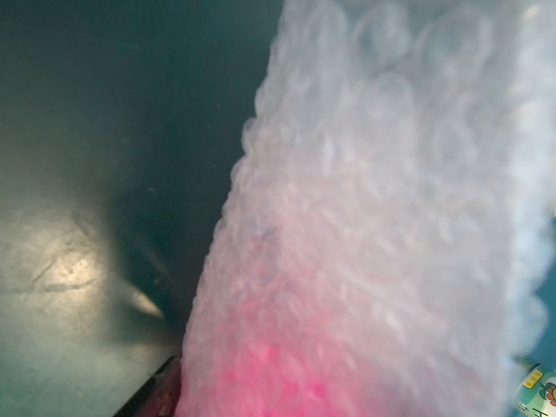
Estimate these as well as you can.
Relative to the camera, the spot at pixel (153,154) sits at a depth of 7.5 cm.
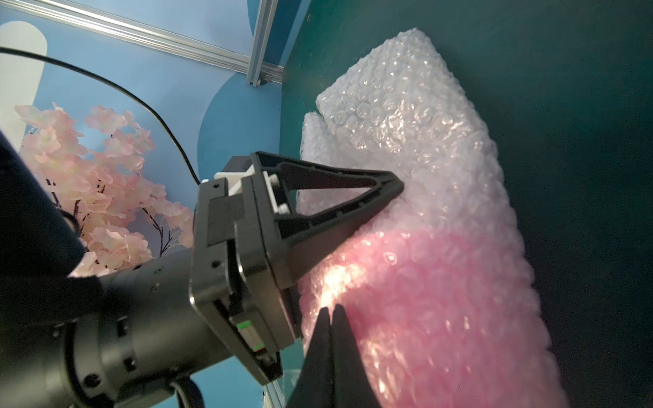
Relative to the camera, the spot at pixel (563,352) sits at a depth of 9.9 cm.
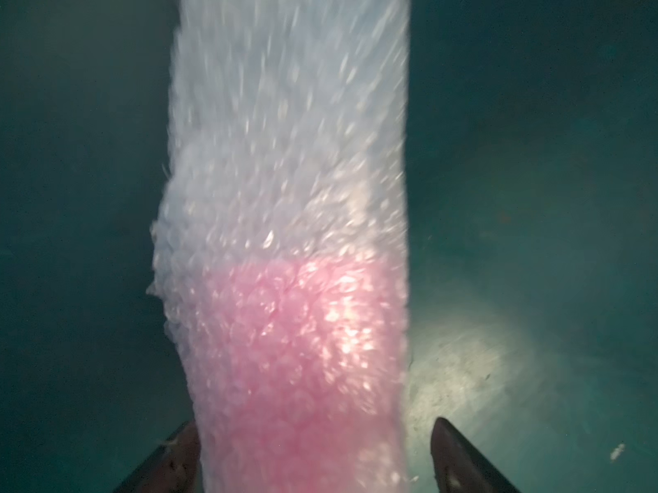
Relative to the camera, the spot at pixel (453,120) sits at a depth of 18.0 cm.
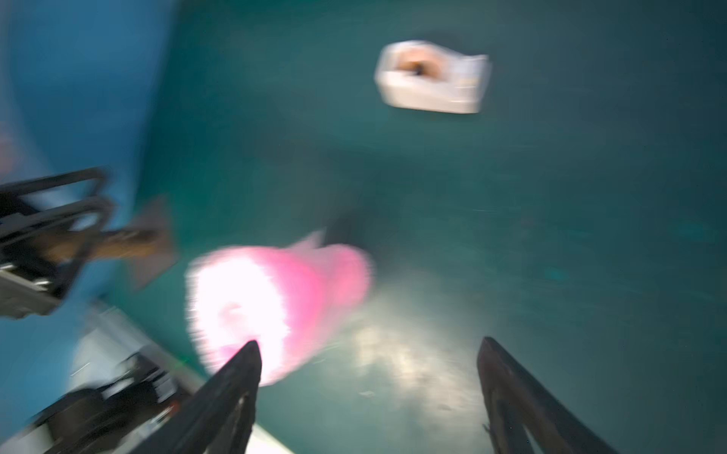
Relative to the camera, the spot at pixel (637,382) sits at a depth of 24.2 cm.
